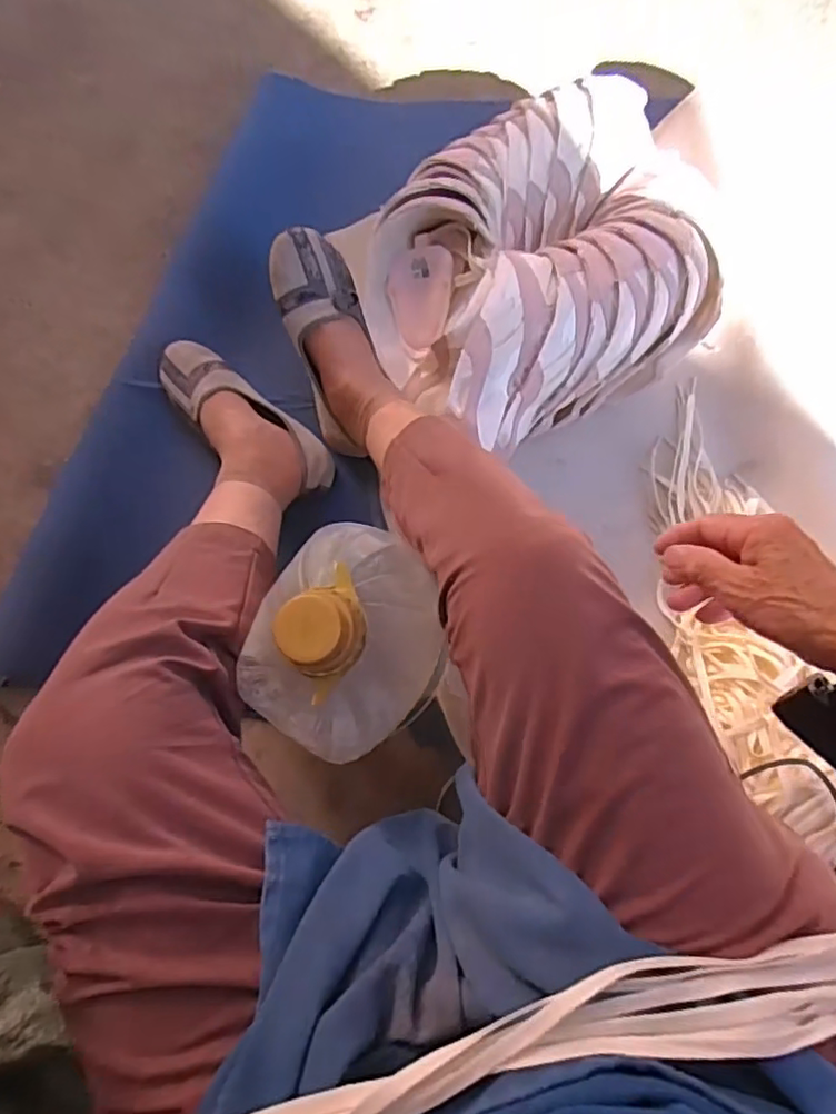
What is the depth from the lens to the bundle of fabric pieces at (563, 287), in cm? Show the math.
Edge pixels: (383, 367), (696, 173)
Real size across the line of sight ≈ 38.2 cm
Size in the image = √((696 - 383)² + (367 - 173)²) = 368 px
Focal length ≈ 660 px
Distance = focal length × real size / size in the image = 660 × 38.2 / 368 = 68.5 cm
